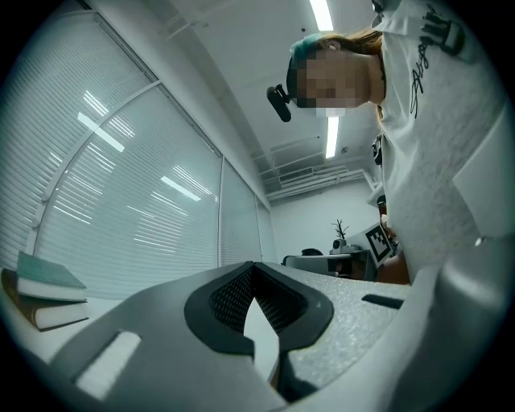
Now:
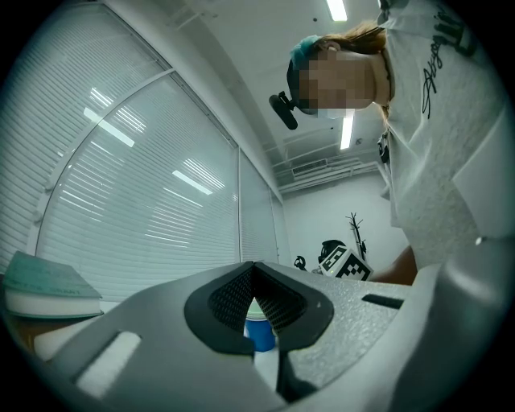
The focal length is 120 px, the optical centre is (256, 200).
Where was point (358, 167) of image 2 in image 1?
[344, 175]
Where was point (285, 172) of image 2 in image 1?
[272, 180]
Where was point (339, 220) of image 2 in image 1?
[325, 226]
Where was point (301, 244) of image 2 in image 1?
[287, 250]
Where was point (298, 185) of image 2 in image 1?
[285, 192]
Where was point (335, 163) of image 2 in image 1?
[322, 171]
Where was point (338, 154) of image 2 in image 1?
[324, 163]
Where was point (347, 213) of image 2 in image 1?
[333, 220]
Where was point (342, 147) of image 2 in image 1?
[327, 156]
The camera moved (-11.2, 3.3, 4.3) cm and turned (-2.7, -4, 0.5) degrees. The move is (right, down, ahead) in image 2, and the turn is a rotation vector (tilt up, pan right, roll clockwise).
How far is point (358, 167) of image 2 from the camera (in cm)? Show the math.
In image 1: (344, 175)
Lens distortion: too large to triangulate
Depth ≈ 251.7 cm
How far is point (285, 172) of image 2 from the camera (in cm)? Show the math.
In image 1: (272, 180)
Lens distortion: small
With the camera's turn undone = (272, 180) rotated by (2.7, 4, -0.5) degrees = (281, 174)
Shift in x = 281 − 285 = -4 px, too small to triangulate
Depth ≈ 339.4 cm
